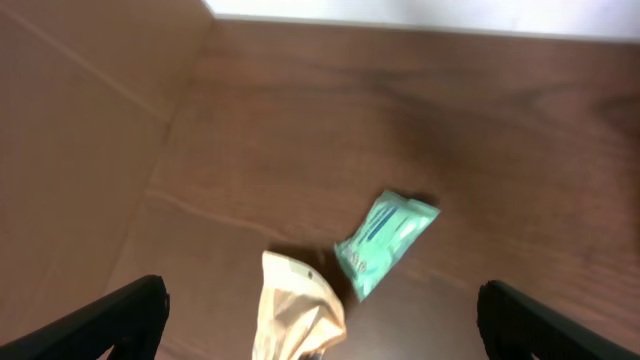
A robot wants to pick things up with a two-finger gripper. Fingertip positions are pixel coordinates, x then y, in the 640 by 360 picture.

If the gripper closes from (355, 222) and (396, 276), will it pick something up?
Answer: Yes

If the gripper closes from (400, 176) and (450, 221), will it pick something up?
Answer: No

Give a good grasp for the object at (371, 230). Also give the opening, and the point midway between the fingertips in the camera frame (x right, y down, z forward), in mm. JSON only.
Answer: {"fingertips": [[357, 219], [407, 264]], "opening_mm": 80, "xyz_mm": [73, 74, 399]}

